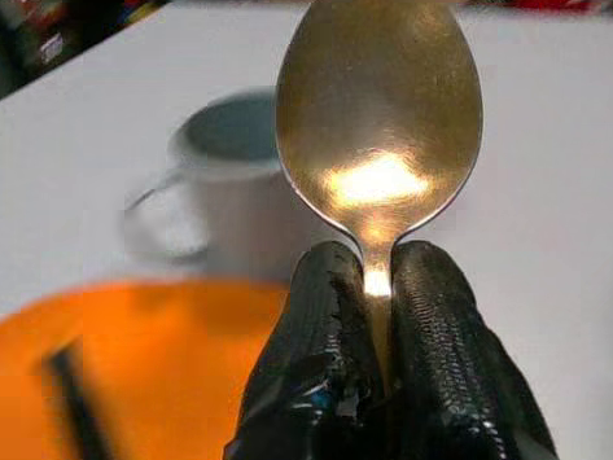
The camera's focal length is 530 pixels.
> The spoon at 379,101 is how far from the camera?
around 0.11 m
> Need to know the nearer one: the surface at 141,270 or the surface at 447,153.
the surface at 447,153
> How much distance separates the camera from the surface at 441,178?
around 0.11 m
> How far from the camera would you say the surface at 197,209 is?
around 0.24 m
> I'd like to know the distance between the spoon at 379,101 and the surface at 474,127.
around 0.02 m
> Estimate depth: the surface at 463,283.
around 0.08 m
